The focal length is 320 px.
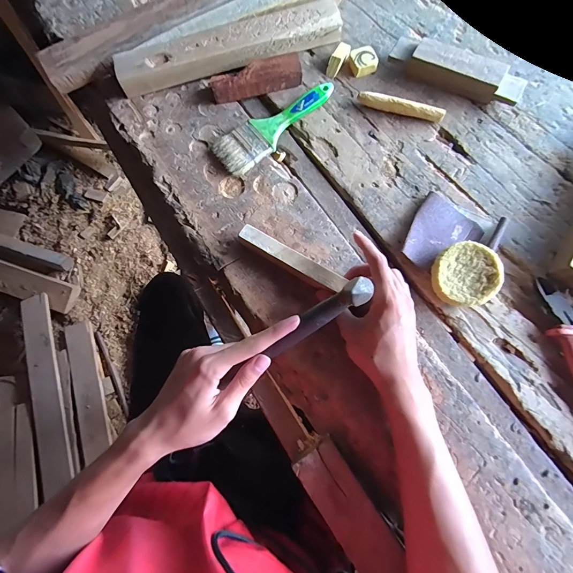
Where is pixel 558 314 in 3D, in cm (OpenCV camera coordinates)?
(30.9, 3.2, 35.9)

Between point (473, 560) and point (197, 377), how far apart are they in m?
0.27

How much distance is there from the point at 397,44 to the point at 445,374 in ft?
1.54

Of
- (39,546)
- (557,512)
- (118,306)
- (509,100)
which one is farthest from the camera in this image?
(118,306)

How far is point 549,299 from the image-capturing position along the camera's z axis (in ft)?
1.20

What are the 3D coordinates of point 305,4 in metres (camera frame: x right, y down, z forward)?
(0.029, -0.429, 0.481)

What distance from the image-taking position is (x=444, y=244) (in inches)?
15.63

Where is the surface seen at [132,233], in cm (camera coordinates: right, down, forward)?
(-57.6, -19.7, 117.7)

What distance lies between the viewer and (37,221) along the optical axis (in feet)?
3.99

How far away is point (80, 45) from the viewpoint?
1.552 feet

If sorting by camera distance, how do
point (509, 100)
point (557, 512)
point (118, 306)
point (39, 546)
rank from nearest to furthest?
point (39, 546), point (557, 512), point (509, 100), point (118, 306)

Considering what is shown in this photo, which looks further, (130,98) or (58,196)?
(58,196)

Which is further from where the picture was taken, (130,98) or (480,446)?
(130,98)

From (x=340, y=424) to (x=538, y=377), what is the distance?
0.751 ft

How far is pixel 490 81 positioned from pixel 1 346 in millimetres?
1532

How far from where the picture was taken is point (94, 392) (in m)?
1.02

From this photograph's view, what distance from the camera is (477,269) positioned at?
14.55 inches

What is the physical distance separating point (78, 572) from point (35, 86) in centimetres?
157.5

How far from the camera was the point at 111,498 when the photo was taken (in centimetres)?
28.8

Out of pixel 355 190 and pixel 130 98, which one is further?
pixel 130 98

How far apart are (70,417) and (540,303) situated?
4.039 ft

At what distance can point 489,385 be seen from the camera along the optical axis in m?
0.36

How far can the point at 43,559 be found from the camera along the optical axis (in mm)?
282
